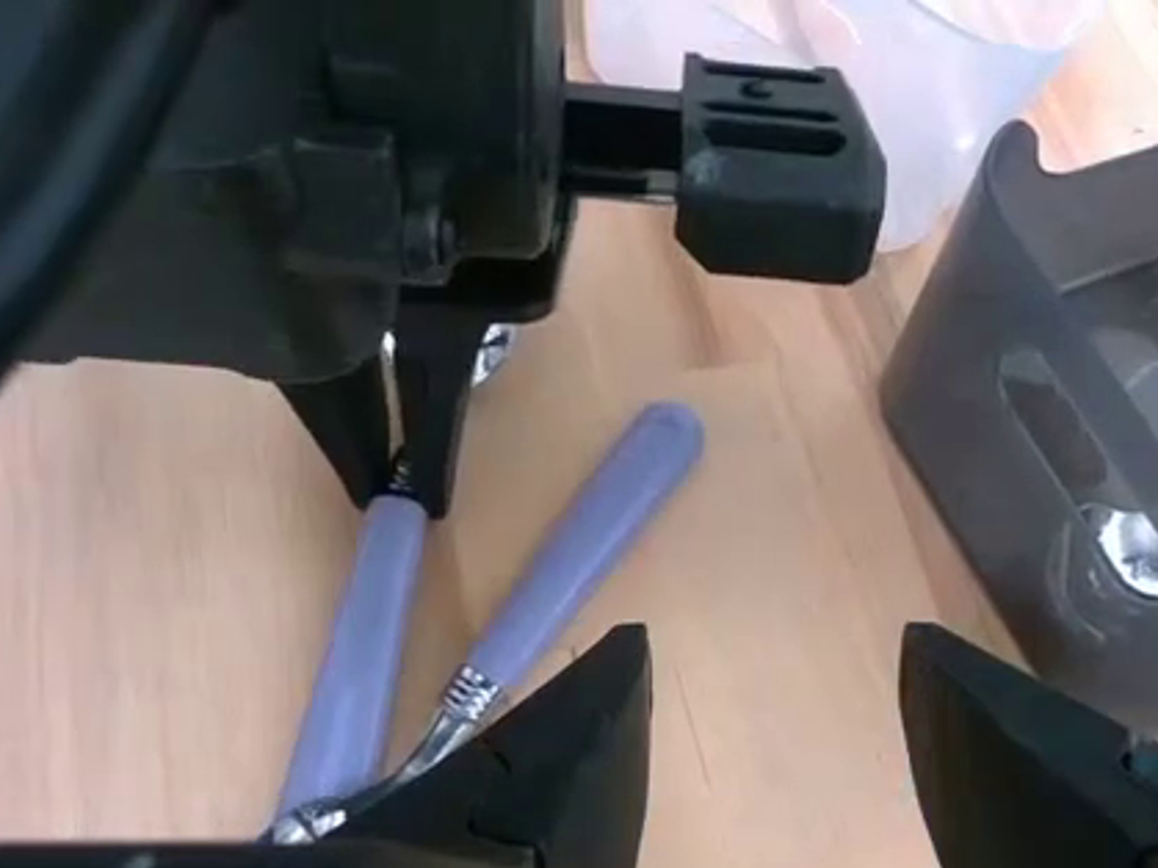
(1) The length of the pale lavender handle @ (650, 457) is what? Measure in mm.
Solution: Maybe 84 millimeters.
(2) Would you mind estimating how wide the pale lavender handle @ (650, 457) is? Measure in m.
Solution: 0.017 meters or so.
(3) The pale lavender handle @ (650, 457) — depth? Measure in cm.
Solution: Maybe 22.3 centimeters.
